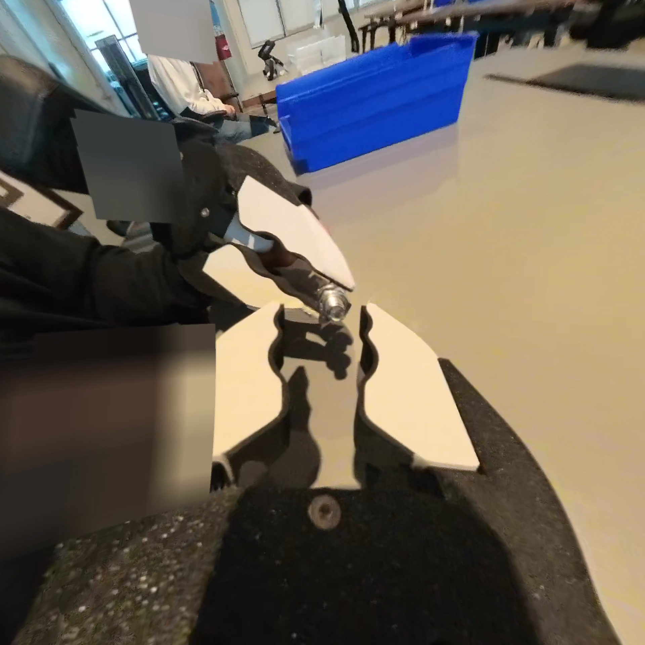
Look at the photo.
Operator: Estimate, in the real 3D scene, the distance from the nut at <330, 297> to the surface at <115, 26>. (Unit: centimeters)
Robot: 691.2
Operator: From the camera, how far is the person at <188, 90> in centimeters?
Robot: 186.6
Operator: What's the z-distance of the nut at <330, 297> from the camera in centimeters?
Robot: 14.0
Operator: Say the depth of the dark mat at <575, 80>. (Unit: centimeters)
Robot: 45.3
Operator: I'd like the distance from the camera to the surface at <294, 187>. (Unit: centimeters)
Robot: 17.6
Operator: Does the surface at <108, 257> appear deeper in the image than the surface at <115, 26>?
Robot: no
